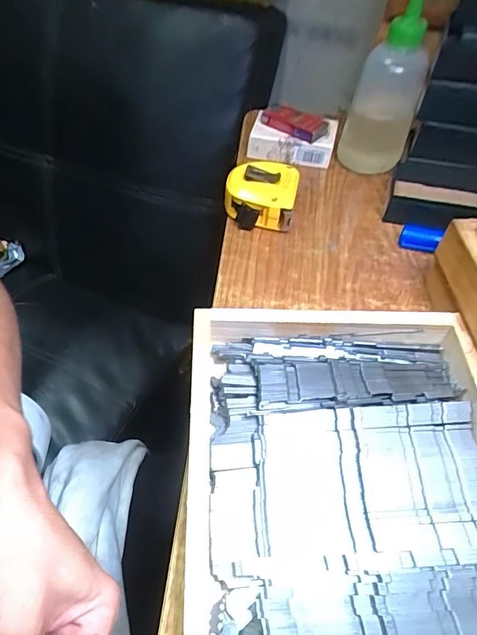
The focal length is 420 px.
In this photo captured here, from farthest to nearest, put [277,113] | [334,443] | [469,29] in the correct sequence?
[277,113], [469,29], [334,443]

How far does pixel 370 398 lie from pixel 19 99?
0.919m

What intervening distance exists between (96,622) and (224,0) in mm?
833

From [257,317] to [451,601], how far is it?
0.212 meters

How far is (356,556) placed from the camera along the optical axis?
213 mm

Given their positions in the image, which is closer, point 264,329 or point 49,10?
point 264,329

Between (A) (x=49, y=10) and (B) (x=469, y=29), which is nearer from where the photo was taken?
(B) (x=469, y=29)

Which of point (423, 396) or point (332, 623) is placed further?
point (423, 396)

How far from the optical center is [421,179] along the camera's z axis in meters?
0.517

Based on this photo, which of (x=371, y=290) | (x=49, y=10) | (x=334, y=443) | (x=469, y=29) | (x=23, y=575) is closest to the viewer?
(x=23, y=575)

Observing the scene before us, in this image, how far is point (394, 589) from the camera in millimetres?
199

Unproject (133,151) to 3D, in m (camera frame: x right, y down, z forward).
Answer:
(-0.196, -0.268, 0.842)

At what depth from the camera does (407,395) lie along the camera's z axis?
0.296 metres

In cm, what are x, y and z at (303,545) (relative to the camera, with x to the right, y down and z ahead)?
(3.6, 12.9, 21.6)

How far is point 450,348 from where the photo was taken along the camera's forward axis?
1.104 feet

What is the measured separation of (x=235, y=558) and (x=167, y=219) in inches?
27.50

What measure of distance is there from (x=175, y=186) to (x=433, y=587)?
0.736 m

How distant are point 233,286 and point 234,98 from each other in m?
0.483

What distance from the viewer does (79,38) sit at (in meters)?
0.807

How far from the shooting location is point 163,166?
822 millimetres

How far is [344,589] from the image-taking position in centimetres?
19.9

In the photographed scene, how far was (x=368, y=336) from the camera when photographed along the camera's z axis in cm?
33.8

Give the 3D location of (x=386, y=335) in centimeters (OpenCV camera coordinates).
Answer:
(10.7, 2.2, 33.9)
